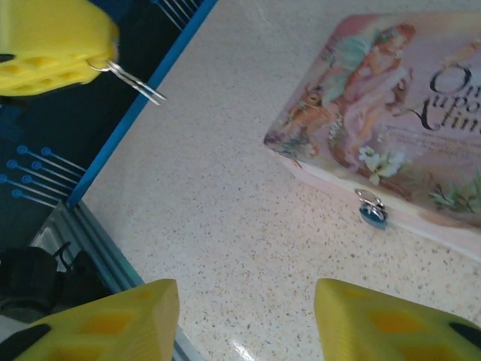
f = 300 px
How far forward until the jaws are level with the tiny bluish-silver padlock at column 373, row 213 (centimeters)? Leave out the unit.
15.1
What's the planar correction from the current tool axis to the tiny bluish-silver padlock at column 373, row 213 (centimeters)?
11.3 right, 6.5 down
